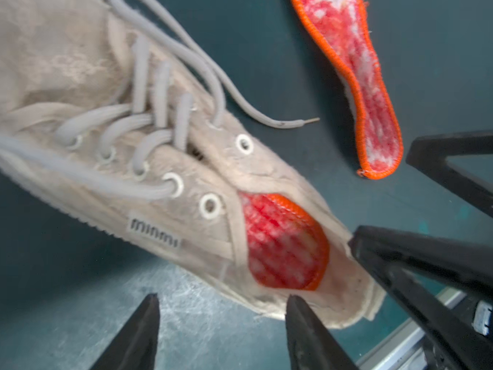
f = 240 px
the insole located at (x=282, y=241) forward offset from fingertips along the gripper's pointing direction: 0.030m
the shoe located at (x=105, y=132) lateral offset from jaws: Left 0.047m
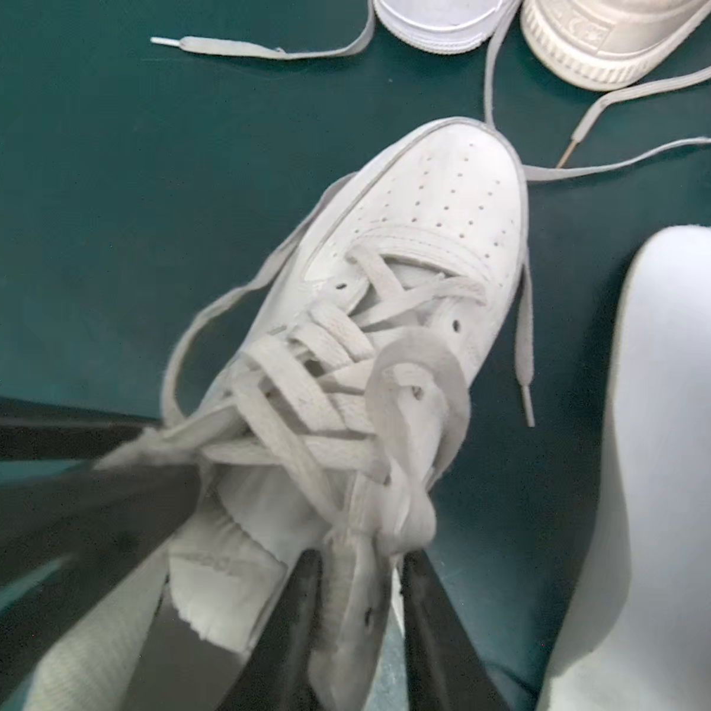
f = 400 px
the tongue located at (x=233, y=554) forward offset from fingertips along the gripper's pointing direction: 0.011m
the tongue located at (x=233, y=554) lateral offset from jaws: Left 0.038m
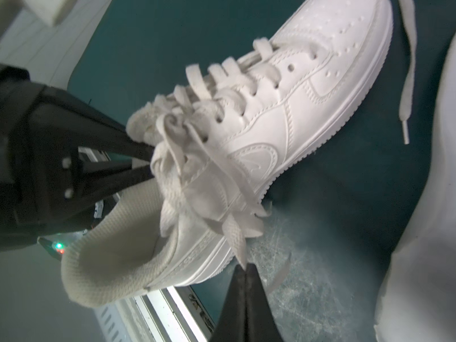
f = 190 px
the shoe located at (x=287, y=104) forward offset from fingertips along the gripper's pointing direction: 0.059m
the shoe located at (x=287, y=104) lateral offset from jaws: Right 0.023m
